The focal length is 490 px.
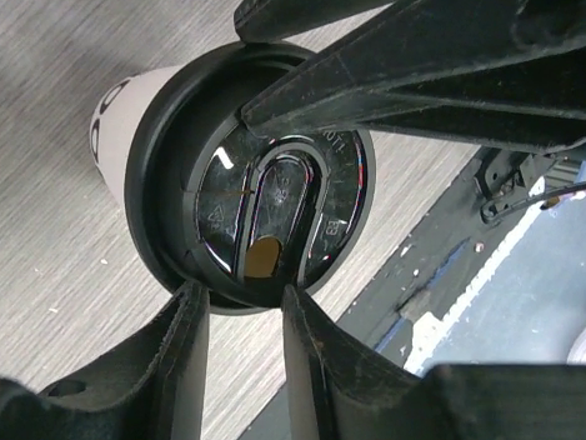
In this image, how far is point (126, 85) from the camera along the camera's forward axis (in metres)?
0.20

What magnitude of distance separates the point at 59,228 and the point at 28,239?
0.049ft

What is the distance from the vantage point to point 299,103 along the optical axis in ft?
0.37

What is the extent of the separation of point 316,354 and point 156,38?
0.19 meters

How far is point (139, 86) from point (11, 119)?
6.9 centimetres

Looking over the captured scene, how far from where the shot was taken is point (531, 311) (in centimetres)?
55.0

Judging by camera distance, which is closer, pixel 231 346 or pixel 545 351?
pixel 231 346

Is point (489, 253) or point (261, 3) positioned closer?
point (261, 3)

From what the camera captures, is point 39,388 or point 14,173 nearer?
point 14,173

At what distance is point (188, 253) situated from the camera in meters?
0.14

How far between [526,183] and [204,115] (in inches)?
15.04

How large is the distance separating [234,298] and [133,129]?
0.06 meters

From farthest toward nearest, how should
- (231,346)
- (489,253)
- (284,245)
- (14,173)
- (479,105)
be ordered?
(489,253), (231,346), (14,173), (284,245), (479,105)

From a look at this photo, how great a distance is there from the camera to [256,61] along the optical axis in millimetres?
140

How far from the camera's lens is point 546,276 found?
547mm

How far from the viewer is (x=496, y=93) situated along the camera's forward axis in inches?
4.07

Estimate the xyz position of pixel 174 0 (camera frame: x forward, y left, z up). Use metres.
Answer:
(0.231, 0.057, 0.104)

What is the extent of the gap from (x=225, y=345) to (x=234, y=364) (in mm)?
18

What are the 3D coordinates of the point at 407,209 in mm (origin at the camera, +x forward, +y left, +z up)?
(380, -86, 8)

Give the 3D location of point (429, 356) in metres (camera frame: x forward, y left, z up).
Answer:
(0.456, -0.124, -0.125)

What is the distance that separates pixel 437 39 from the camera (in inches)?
3.24

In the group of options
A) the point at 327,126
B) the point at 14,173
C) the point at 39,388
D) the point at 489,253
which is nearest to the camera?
the point at 327,126

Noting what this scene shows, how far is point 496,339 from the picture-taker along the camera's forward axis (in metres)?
0.52
